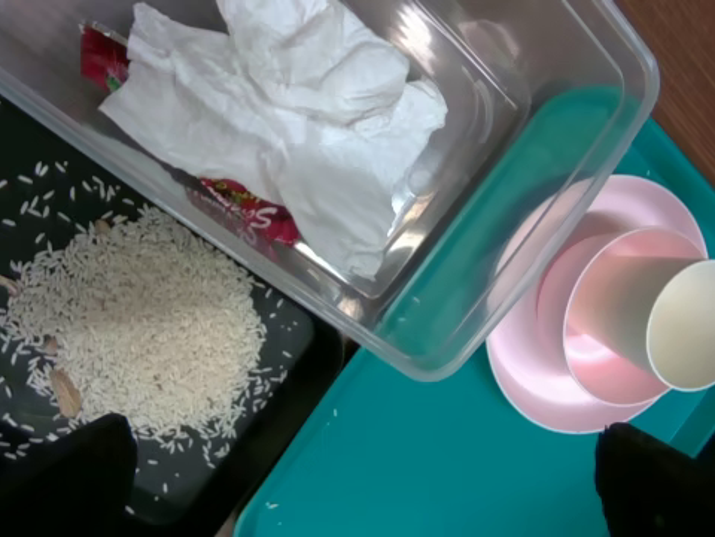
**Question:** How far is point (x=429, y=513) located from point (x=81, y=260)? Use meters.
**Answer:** 0.291 m.

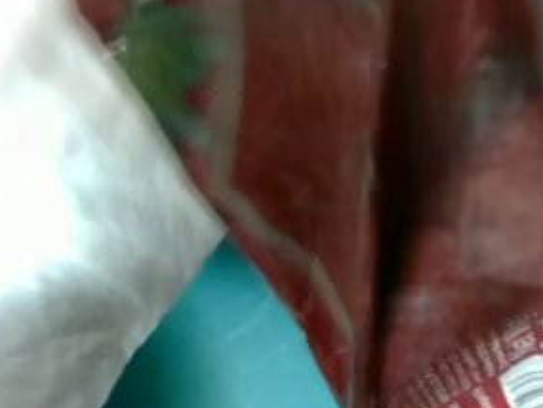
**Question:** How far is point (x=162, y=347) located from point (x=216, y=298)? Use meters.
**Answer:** 0.015 m.

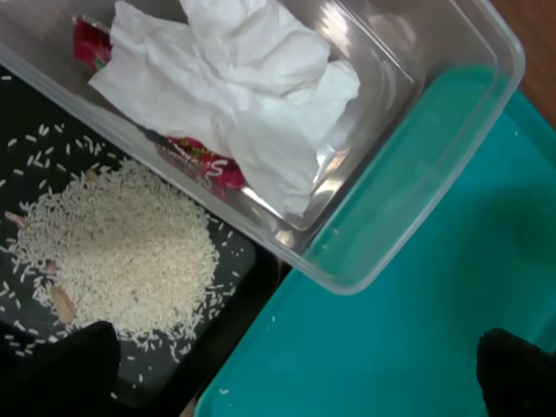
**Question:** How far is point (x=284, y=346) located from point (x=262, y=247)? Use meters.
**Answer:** 0.097 m.

